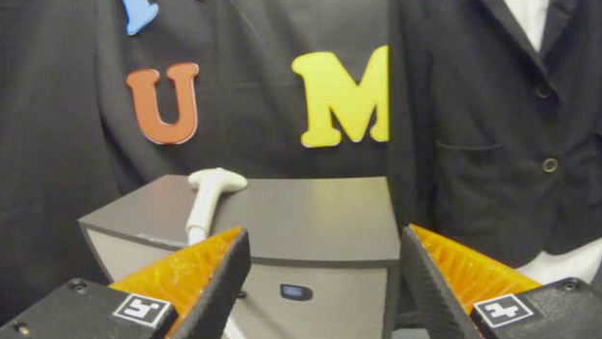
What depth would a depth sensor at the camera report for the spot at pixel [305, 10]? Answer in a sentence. From the viewpoint of this photo, the spot at pixel [305, 10] is 30.5 in away.
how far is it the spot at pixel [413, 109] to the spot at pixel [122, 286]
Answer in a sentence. The Euclidean distance from the spot at pixel [413, 109] to the spot at pixel [122, 286] measures 17.4 in.
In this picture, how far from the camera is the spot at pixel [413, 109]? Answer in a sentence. In camera coordinates, the spot at pixel [413, 109] has a depth of 17.2 in.
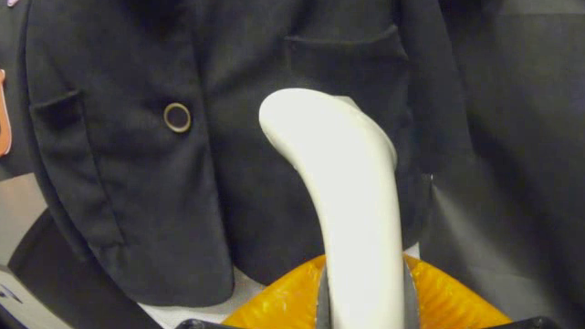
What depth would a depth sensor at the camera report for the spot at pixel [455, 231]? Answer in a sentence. From the viewpoint of this photo, the spot at pixel [455, 231] is 27.0 in away.
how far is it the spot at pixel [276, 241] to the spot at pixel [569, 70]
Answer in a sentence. The Euclidean distance from the spot at pixel [276, 241] to the spot at pixel [569, 70] measures 16.5 in.
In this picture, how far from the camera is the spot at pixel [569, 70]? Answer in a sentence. In camera coordinates, the spot at pixel [569, 70] has a depth of 9.0 in.
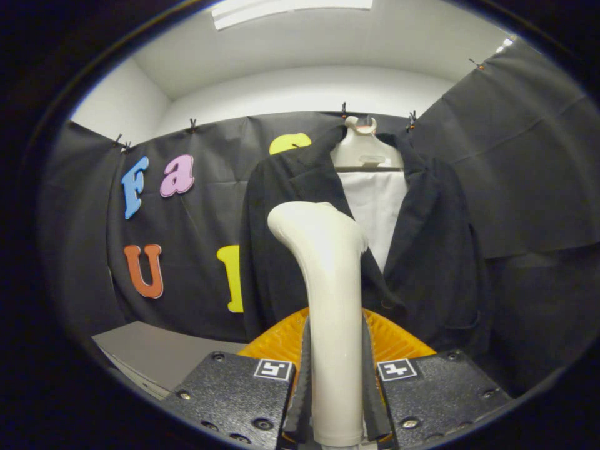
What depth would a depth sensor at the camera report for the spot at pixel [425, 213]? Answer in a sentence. From the viewpoint of this photo, the spot at pixel [425, 213] is 10.3 in away.
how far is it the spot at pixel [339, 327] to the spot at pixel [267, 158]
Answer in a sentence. The Euclidean distance from the spot at pixel [339, 327] to the spot at pixel [267, 158] measures 13.0 in.
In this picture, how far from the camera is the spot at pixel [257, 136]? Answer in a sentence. In camera coordinates, the spot at pixel [257, 136] has a depth of 32.0 in.
